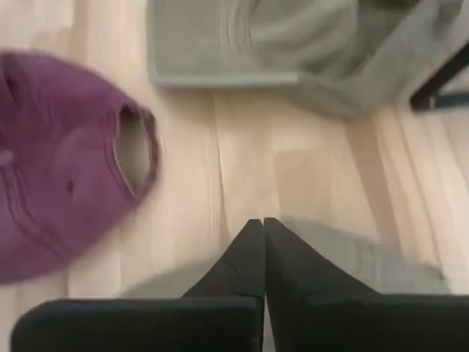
After mirroring the image top-to-bottom, on which side of the gripper, left or right, would the brim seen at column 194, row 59 sit?
left

If you push the maroon hat seen at column 27, row 191 toward the centre of the photo, on which side of it are you, left or right?
left

If the tan hat seen at column 340, row 52 must leave the photo by the nearest side, which way does it travel, left or right?
right

With image x growing to the right, if the target is the brim and the gripper is at the maroon hat seen at column 27, row 191, is the error (target x minus gripper x) negative or positive?
positive

